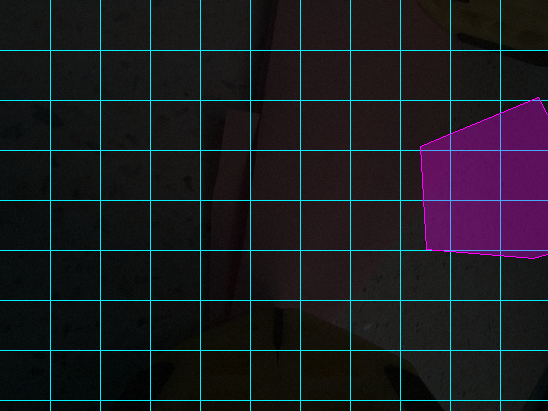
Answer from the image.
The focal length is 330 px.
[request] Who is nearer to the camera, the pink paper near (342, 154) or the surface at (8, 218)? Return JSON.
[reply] {"value": "surface at (8, 218)"}
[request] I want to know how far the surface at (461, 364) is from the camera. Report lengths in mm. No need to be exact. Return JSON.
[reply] {"value_mm": 177}
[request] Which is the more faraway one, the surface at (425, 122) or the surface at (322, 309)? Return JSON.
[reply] {"value": "surface at (425, 122)"}
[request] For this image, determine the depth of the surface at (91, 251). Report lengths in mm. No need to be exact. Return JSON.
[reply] {"value_mm": 66}
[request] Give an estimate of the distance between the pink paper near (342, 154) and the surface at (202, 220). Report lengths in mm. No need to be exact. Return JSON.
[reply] {"value_mm": 49}
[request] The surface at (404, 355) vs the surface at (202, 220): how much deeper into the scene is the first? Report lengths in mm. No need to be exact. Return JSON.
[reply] {"value_mm": 62}
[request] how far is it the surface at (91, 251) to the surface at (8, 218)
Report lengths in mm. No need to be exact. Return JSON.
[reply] {"value_mm": 15}
